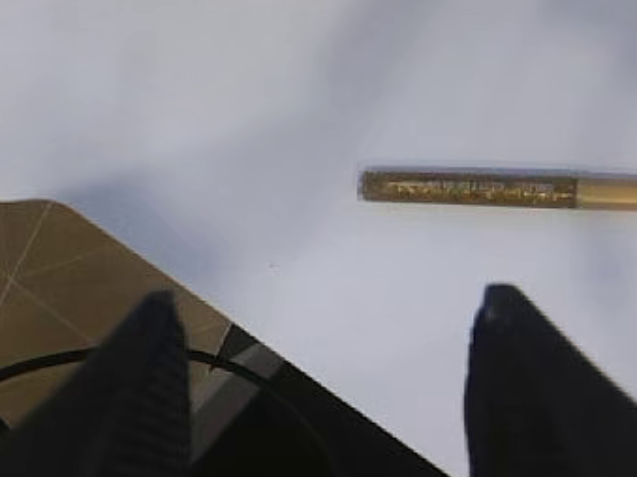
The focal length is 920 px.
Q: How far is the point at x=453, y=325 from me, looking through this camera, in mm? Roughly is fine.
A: I'd estimate 417 mm.
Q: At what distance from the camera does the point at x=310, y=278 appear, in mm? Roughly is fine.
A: Maybe 444 mm.
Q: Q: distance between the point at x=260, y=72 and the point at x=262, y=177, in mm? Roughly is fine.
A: That's roughly 53 mm.
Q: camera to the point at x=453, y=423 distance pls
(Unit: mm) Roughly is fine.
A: I'd say 418 mm.
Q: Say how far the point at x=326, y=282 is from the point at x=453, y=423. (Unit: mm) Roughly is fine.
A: Somewhere around 85 mm.
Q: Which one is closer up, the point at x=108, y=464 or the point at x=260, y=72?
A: The point at x=108, y=464 sits closer.
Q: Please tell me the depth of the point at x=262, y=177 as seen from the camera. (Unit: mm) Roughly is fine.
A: I'd estimate 453 mm.
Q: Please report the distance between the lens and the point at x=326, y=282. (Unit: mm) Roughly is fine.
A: The point at x=326, y=282 sits about 441 mm away.
